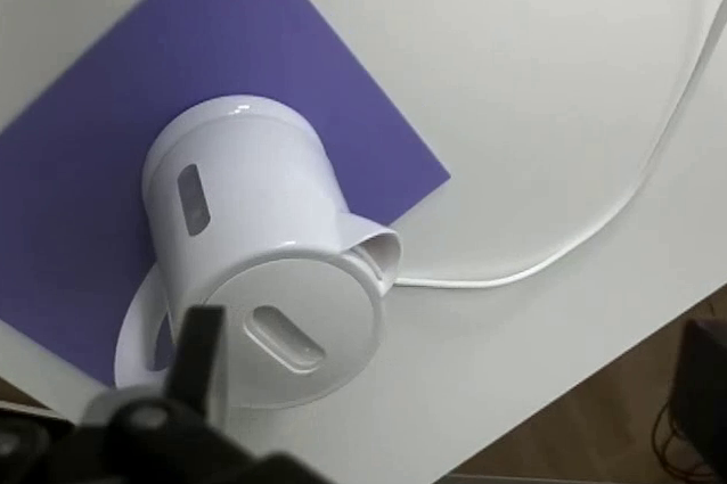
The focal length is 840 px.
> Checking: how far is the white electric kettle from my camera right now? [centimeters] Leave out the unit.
46.3
